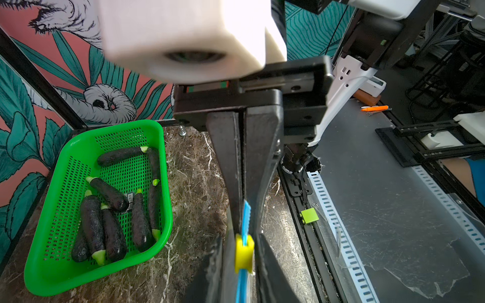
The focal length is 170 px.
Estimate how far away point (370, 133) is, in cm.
66.7
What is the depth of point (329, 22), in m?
0.549
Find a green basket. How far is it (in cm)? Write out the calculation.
Position in the image: (53, 274)
Edge pixels: (41, 213), (169, 199)
Size in pixels = sqrt((169 - 41)^2 + (213 - 199)^2) = 129 px
Physical size: about 27.3 cm
Depth = focal length * physical size / size in pixels = 170 * 27.3 / 129 = 36.0 cm
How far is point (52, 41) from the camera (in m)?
0.481
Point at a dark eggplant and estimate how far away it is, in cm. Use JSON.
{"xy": [117, 201], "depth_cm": 44.3}
